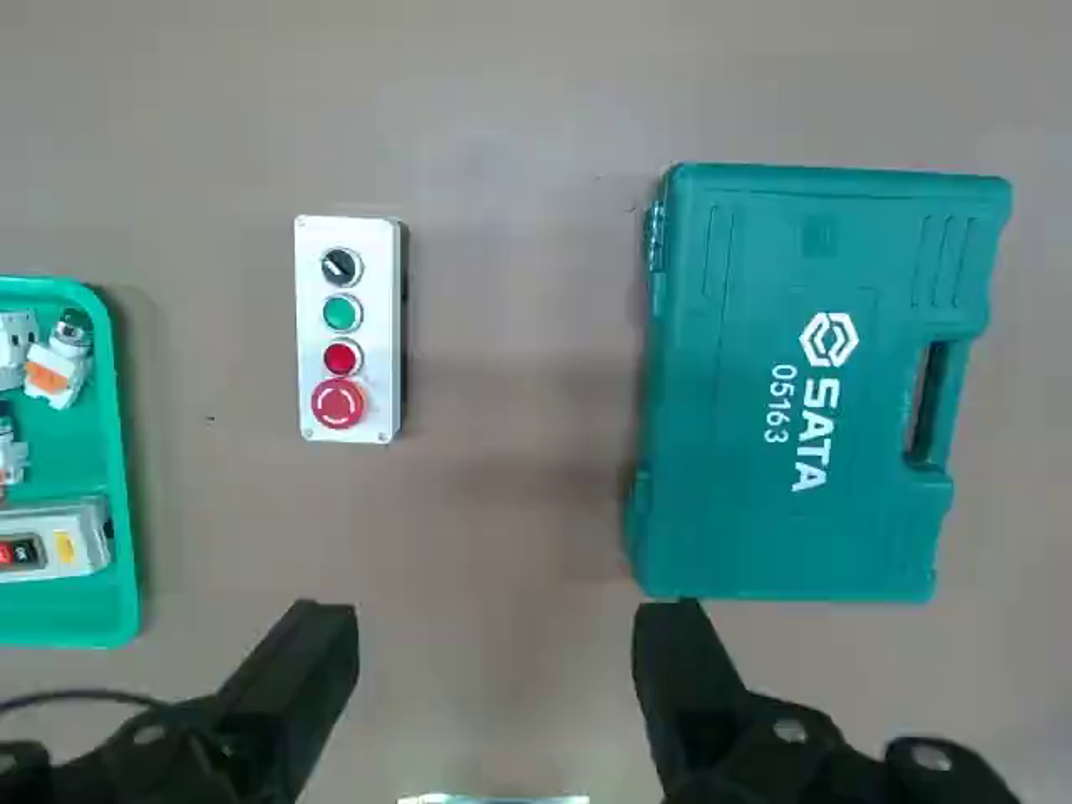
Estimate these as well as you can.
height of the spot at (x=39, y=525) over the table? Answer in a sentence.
It's 5 cm up.
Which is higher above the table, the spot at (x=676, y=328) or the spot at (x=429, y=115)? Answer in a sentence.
It's the spot at (x=676, y=328).
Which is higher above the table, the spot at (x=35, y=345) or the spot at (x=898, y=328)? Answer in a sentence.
It's the spot at (x=898, y=328).
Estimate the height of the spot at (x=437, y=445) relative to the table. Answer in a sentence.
Its height is 0 cm.
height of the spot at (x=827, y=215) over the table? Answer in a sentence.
Its height is 7 cm.
